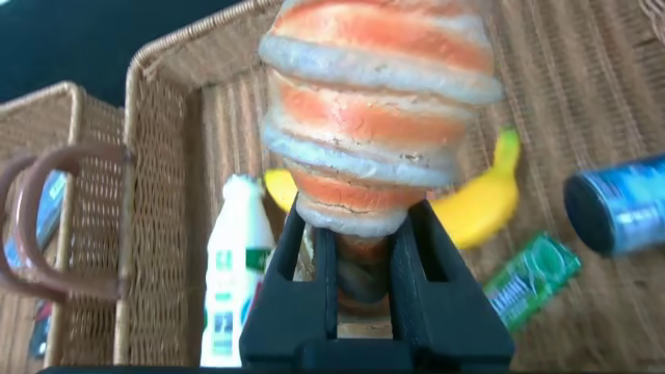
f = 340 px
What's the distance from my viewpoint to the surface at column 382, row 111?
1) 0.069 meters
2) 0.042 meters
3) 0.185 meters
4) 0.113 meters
1

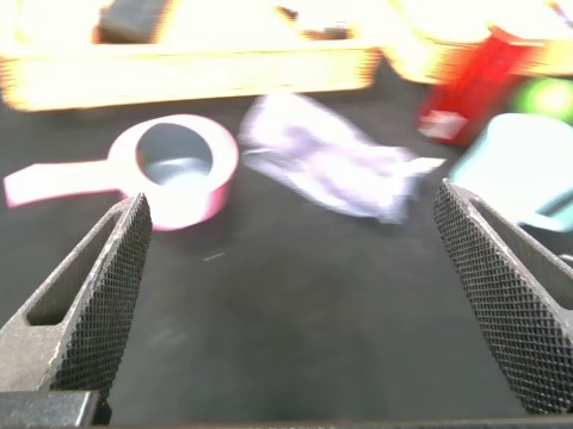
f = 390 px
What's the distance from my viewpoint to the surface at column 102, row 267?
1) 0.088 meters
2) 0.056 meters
1

